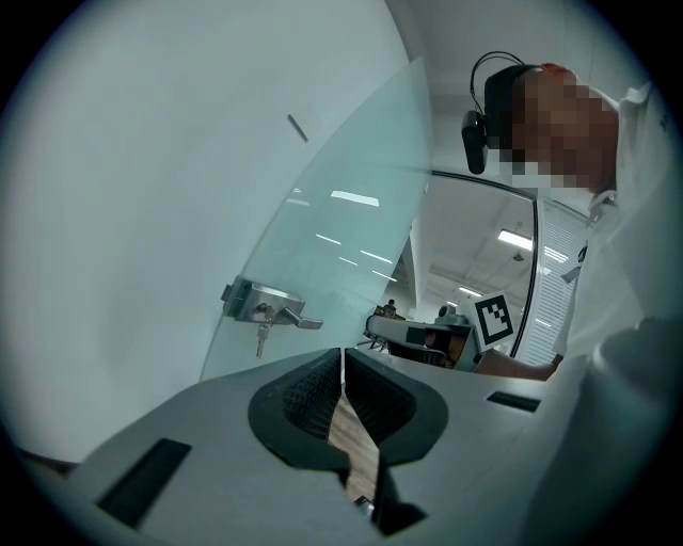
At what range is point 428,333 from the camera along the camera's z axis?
0.172m

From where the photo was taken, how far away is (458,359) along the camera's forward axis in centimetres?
15.0

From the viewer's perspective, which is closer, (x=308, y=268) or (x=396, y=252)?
(x=308, y=268)

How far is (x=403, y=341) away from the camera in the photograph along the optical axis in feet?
0.564

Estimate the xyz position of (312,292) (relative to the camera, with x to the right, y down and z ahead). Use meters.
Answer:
(-0.080, 0.058, 0.432)

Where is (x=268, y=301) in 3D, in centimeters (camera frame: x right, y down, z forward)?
(-14.0, 5.7, 29.0)

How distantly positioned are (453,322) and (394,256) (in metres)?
0.828

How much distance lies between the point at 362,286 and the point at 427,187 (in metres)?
1.076

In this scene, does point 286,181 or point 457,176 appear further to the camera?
point 457,176

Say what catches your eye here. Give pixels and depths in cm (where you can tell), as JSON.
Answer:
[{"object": "lock", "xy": [253, 303], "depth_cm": 26.3}, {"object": "key", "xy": [263, 339]}]

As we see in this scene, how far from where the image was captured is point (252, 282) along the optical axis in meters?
0.261

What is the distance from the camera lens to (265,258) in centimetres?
27.1

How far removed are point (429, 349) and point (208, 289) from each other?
0.316 meters

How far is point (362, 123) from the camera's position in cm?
33.4

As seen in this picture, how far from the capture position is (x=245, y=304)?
0.828 feet

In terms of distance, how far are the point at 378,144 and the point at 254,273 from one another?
513 millimetres

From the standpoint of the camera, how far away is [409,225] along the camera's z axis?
102.5cm

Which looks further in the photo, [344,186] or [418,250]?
[418,250]
